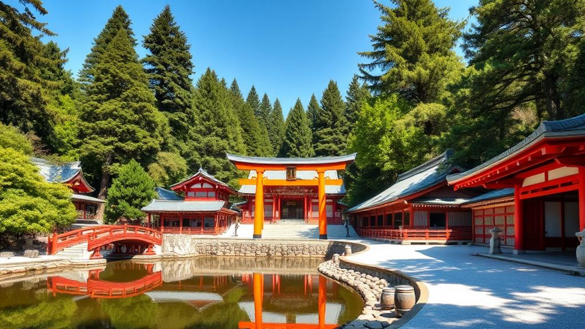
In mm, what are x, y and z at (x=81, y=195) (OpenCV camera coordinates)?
(-16228, 2378, 28391)

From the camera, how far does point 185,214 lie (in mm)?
29531

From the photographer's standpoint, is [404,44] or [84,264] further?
[404,44]

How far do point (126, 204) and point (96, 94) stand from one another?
10.6 m

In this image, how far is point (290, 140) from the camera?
52719 mm

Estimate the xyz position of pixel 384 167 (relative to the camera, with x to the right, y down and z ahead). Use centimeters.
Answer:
(721, 27, 2880)

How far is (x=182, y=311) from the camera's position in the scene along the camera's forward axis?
32.7 feet

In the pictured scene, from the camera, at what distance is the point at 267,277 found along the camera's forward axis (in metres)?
15.8

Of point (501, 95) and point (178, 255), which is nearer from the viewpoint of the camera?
point (501, 95)

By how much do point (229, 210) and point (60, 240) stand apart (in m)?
14.6

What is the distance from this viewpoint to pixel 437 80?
2950cm

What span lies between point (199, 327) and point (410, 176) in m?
20.8

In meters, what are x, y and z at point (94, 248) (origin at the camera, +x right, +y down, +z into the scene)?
(-10.20, 4.33, 18.97)

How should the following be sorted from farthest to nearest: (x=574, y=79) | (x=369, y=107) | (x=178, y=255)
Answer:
(x=369, y=107)
(x=178, y=255)
(x=574, y=79)

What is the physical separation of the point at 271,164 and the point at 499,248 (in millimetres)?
15052

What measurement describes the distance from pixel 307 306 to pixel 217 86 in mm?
38547

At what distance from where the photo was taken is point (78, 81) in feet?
144

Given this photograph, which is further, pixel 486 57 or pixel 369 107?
pixel 369 107

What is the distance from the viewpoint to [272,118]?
228ft

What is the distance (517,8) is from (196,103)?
109ft

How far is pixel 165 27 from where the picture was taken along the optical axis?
39.5 meters

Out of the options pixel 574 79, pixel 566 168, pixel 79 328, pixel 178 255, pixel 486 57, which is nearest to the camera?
pixel 79 328

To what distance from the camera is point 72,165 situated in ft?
92.7
